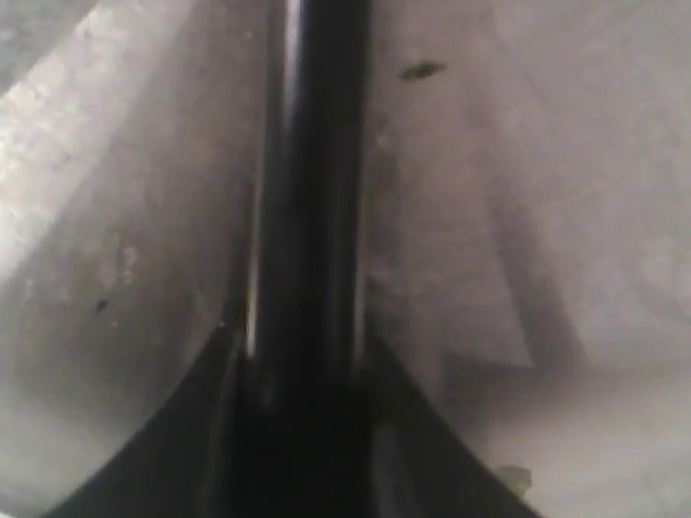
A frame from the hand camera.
true distance point [337, 480] to point [416, 489] ... 27 millimetres
closest to lens, point [288, 220] or point [170, 309] ... point [288, 220]
point [460, 483] depth (from camera) ... 80 millimetres
point [416, 489] camera distance ... 78 millimetres
point [451, 292] z-depth ... 127 millimetres
point [170, 309] distance from point [330, 36] ... 53 millimetres
